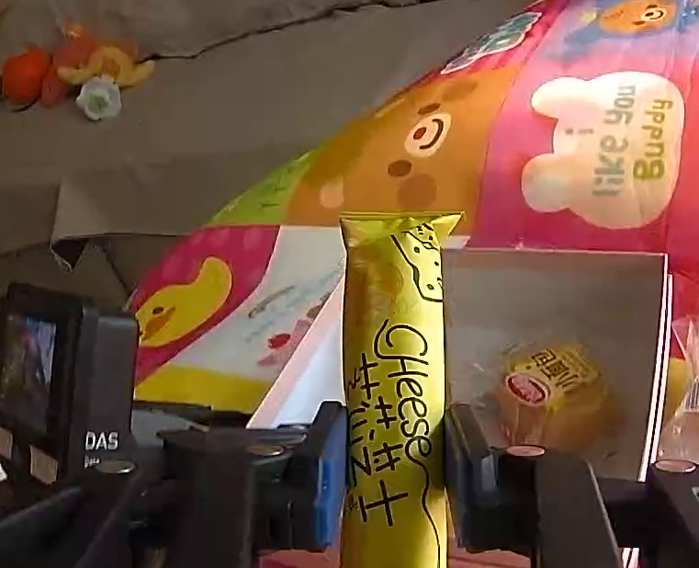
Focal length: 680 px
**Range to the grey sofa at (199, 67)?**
About 149.0 cm.

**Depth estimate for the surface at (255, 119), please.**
About 113.5 cm.

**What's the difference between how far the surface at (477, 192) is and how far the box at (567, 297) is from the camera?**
About 15.9 cm.

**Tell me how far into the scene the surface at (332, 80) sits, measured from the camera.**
About 116.1 cm.

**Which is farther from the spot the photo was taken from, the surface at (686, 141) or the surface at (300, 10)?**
The surface at (300, 10).

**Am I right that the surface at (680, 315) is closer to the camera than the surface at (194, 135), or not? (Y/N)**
Y.

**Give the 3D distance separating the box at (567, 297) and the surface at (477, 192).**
About 18.1 cm.

